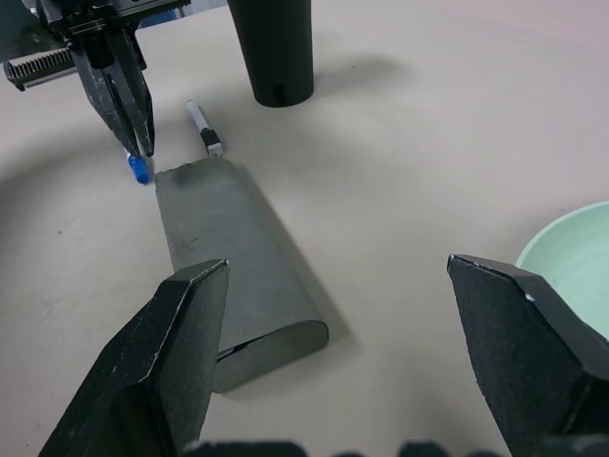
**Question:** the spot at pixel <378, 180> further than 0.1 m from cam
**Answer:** Yes

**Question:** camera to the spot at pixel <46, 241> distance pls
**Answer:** ~0.263 m

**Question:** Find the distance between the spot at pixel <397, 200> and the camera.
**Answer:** ~0.251 m

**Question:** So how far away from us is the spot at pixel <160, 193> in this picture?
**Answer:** ~0.247 m

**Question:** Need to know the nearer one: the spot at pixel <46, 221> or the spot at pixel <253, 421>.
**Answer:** The spot at pixel <253, 421>

